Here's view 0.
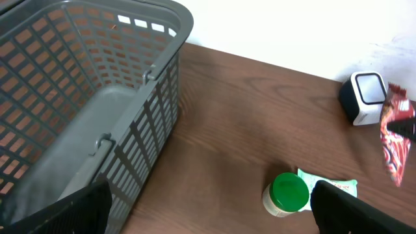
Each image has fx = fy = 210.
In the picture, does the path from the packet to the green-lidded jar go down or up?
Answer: down
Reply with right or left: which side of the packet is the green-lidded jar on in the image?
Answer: left
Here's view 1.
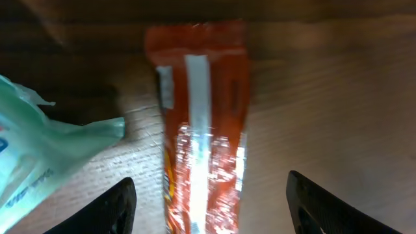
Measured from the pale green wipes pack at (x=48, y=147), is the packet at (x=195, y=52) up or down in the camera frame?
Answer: up
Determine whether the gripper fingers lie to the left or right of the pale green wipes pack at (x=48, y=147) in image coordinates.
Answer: right
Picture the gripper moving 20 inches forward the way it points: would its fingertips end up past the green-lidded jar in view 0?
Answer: Yes
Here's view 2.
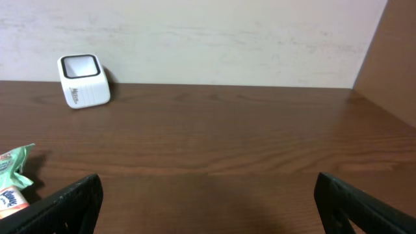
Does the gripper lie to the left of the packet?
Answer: No
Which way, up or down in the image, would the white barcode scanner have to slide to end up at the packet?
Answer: down
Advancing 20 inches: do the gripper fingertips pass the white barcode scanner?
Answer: Yes
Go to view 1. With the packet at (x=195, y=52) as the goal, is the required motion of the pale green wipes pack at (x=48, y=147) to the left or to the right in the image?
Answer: right
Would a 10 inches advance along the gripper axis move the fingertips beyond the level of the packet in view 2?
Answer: Yes
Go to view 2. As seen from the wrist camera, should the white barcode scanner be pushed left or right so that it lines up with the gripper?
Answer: right
